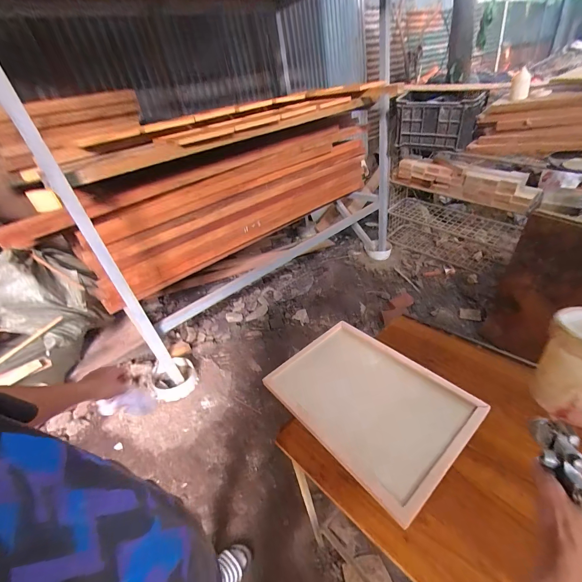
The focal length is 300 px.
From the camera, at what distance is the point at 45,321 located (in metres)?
1.65

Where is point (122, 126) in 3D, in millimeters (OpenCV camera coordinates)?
(-1103, -1079, 2009)

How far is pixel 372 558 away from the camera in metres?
1.11

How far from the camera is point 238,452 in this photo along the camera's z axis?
60.21 inches

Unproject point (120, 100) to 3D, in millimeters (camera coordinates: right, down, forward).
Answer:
(-1076, -1208, 1948)

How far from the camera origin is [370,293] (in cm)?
261.7

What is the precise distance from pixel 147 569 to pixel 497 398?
0.80m

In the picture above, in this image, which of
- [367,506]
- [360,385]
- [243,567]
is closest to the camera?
[367,506]

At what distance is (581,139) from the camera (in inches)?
70.96

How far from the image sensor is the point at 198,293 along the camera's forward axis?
280.1cm

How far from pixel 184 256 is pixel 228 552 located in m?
1.60

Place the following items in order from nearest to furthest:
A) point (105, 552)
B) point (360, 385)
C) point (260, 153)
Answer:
point (105, 552) < point (360, 385) < point (260, 153)

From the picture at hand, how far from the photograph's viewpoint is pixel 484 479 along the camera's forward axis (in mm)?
593

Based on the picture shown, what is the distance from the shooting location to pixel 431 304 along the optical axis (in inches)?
90.04

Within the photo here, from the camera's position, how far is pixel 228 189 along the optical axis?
6.794 feet

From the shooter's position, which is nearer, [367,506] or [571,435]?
[571,435]

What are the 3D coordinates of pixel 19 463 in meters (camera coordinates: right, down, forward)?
(-0.222, 0.142, 0.246)

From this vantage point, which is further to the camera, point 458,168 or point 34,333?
point 458,168

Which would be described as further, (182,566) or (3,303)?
(3,303)

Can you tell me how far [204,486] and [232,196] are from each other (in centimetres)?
176.7

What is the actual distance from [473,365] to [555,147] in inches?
78.12

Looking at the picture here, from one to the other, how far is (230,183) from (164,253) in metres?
0.65

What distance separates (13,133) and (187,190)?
964 millimetres
